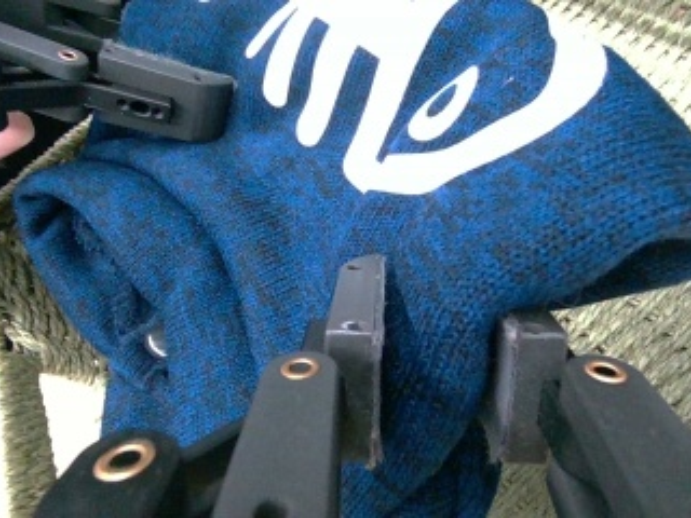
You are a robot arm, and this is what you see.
**Question:** What is the depth value of the point at (525,406)? In cm, please. Return JSON.
**Answer:** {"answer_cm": 7.3}

**Question:** How far is it from the point at (119,257) over to the point at (24,305)? In cm, please. Return JSON.
**Answer:** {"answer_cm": 10.3}

**Question:** Can you tell if the point at (24,305) is closer to the camera than the point at (430,91)? Return JSON.
**Answer:** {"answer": false}

**Question:** Tell me how far into the scene the point at (119,257) sits, measured from the camera. In cm, please. Return JSON.
**Answer:** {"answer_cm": 15.1}

**Question:** What's the depth of the point at (644,175) in this frame? In cm, please. Return JSON.
**Answer:** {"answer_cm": 7.1}

